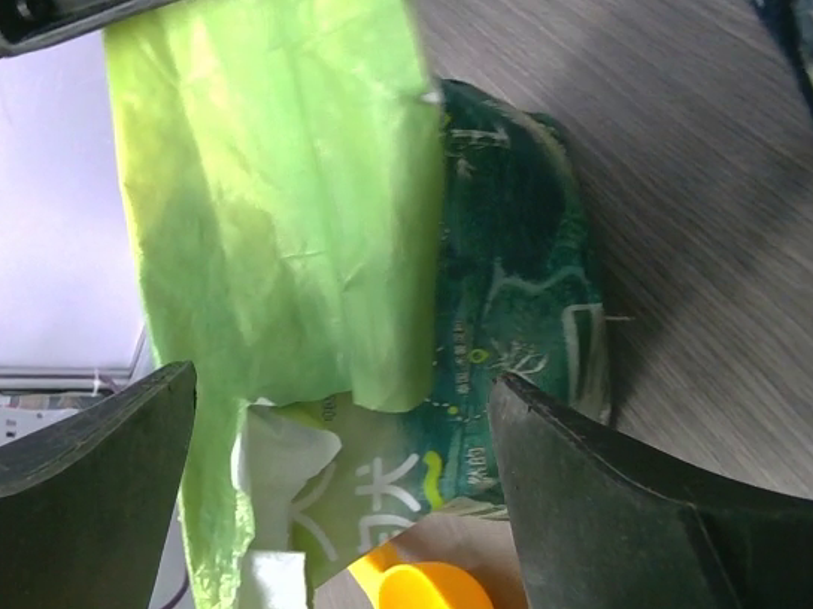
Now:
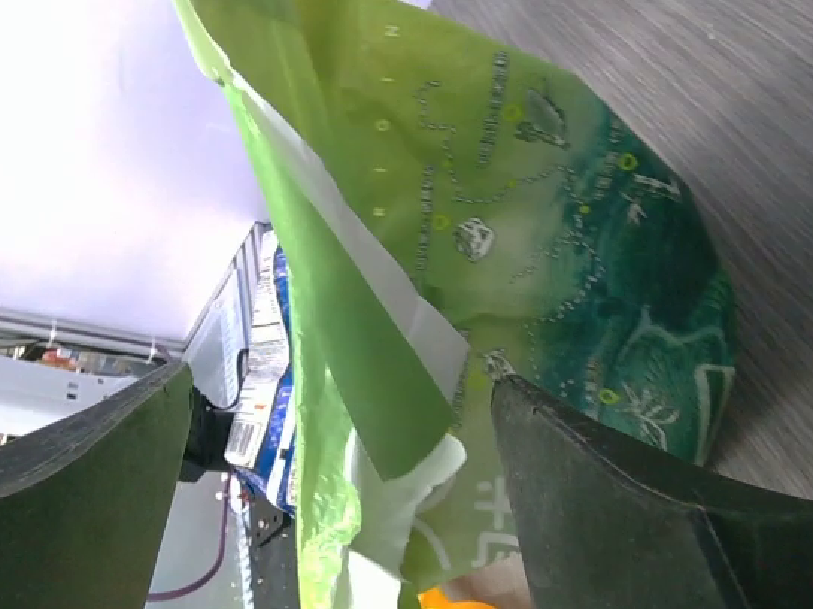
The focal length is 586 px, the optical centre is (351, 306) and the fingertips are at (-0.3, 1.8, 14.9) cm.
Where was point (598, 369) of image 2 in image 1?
[466, 330]
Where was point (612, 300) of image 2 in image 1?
[461, 260]
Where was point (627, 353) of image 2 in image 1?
[490, 309]
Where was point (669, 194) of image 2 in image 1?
[494, 142]
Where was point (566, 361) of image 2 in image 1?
[434, 329]
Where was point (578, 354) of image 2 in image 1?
[441, 320]
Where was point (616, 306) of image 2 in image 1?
[466, 265]
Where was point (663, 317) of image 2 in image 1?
[517, 267]
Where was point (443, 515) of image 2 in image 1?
[326, 506]
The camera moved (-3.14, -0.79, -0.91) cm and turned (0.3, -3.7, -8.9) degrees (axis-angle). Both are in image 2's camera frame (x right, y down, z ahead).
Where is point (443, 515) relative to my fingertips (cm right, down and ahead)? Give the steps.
In image 1: (326, 506)
Lens distortion: small
Corrected for the turn = (326, 506) rotated by (-0.3, 3.7, 8.9) degrees = (333, 506)
Parallax in x = 333 − 443 = -110 px
Pixels from centre = 333 − 351 = -18 px
Depth = (focal length × move right − pixels from centre × move ahead) ÷ parallax = (586 × (-3.14) − (-18) × (-0.91)) ÷ (-110) = (-1840.04 − 16.38) ÷ (-110) = -1856.42 ÷ (-110) = 16.9 cm
Right of the camera = (x − centre x) × depth ÷ focal length = (443 − 351) × 16.9 ÷ 586 = 2.7 cm
Down from the camera = (y − centre y) × depth ÷ focal length = (515 − 306) × 16.9 ÷ 586 = 6.0 cm
From the fingertips = (right, down, depth) − fingertips = (2.7, 6.0, 16.9) − (-0.3, 1.8, 14.9) = (3.0, 4.2, 2.0) cm
Is that point where the fingertips would close? no
